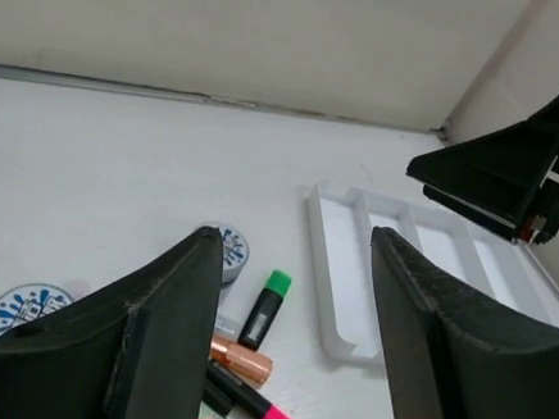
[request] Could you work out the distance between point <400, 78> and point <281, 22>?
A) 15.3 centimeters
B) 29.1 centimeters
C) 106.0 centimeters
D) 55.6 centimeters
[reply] B
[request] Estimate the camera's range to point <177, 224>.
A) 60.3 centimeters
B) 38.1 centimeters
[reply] A
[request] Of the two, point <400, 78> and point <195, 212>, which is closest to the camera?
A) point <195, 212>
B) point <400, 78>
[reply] A
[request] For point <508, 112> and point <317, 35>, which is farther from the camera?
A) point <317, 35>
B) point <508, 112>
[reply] B
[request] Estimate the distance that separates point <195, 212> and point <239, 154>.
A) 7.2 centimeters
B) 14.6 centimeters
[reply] B
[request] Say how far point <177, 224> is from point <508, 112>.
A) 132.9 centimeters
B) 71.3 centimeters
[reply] B
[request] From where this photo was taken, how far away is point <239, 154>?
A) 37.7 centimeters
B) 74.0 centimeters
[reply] B
